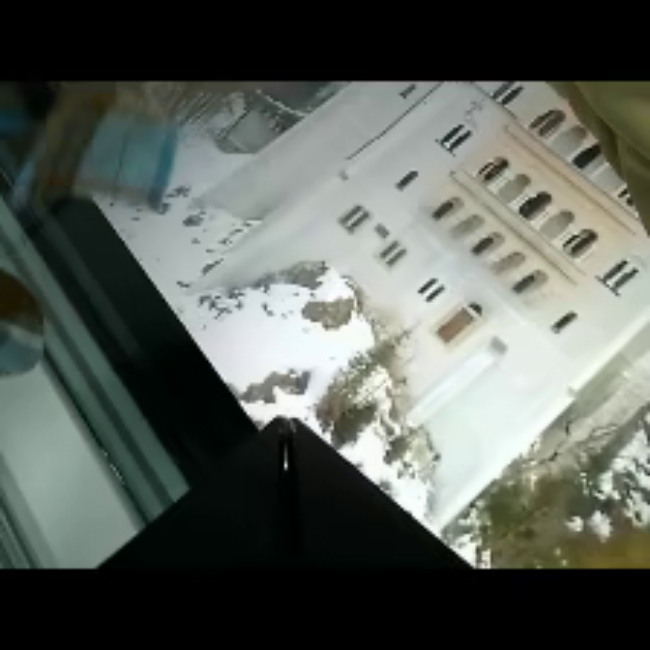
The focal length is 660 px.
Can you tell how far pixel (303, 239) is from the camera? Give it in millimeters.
487 millimeters
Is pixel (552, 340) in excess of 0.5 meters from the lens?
No
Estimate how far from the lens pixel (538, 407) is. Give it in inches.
16.0 inches
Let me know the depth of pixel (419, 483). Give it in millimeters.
413 millimeters
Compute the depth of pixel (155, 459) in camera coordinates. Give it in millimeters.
479 millimeters
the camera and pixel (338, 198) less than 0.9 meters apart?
Yes
